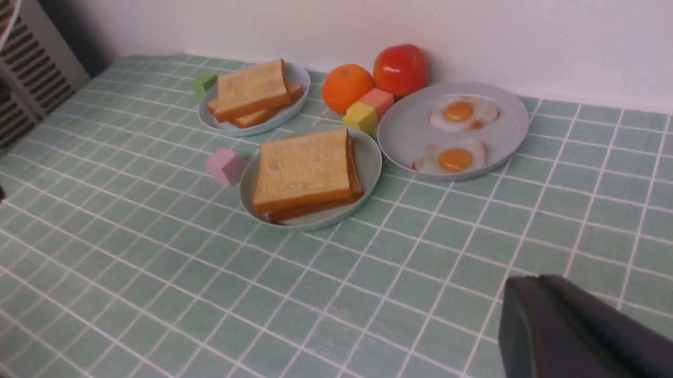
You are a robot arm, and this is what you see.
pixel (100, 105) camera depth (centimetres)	92.2
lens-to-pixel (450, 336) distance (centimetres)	42.6
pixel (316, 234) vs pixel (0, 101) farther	pixel (0, 101)
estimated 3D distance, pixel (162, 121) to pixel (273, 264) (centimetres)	42.5
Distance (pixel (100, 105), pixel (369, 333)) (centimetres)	75.0
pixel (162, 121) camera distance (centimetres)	82.2
